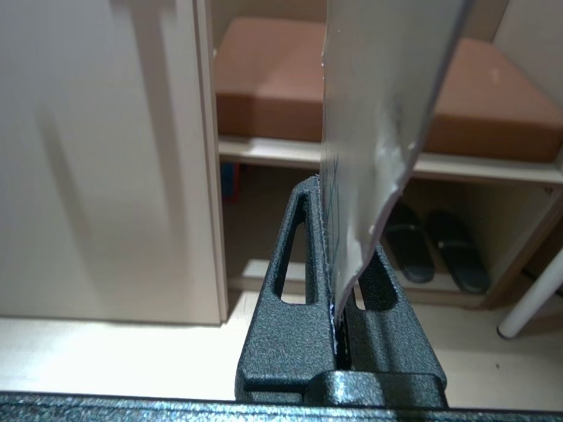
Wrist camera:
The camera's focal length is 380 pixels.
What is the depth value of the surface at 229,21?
98.8 cm or so.
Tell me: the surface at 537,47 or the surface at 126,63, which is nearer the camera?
Closer: the surface at 126,63
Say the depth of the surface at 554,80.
74.1 cm from the camera.
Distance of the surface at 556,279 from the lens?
The depth is 75.7 cm.
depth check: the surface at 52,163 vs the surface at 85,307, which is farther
I think the surface at 85,307.
